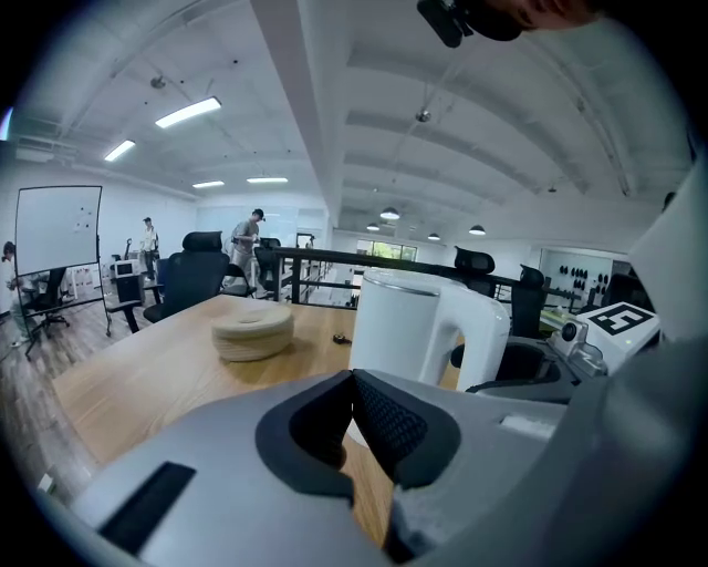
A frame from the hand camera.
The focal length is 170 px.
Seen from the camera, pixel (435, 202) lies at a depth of 5.04 m.
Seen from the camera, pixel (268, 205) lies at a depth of 4.80 m.
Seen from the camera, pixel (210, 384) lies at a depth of 0.24 m.
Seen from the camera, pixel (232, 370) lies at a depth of 0.30 m.
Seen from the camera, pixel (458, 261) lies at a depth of 1.01 m.
